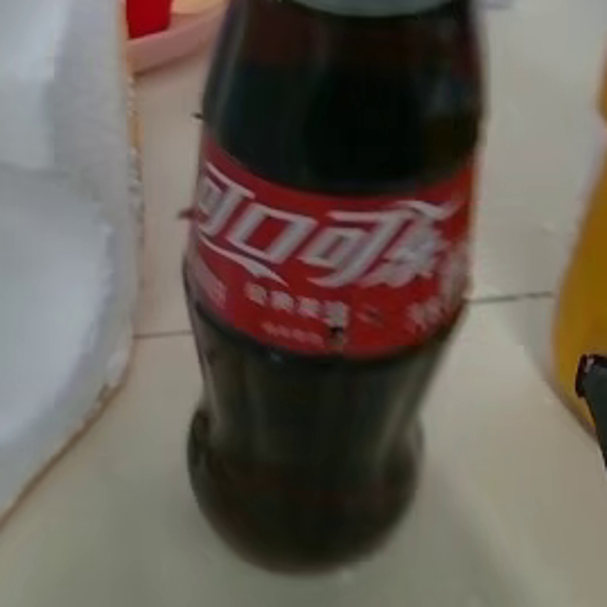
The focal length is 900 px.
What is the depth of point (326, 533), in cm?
21.2
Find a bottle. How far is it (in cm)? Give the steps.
Location: (326, 262)
Edges: (200, 155), (475, 177)
Size in pixels = √((475 - 200)² + (177 - 155)²) = 276 px
Physical size ≈ 4.8 cm
Depth = focal length × physical size / size in pixels = 900 × 4.8 / 276 = 15.7 cm
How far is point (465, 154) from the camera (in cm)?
15.4
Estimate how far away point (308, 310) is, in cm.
15.9
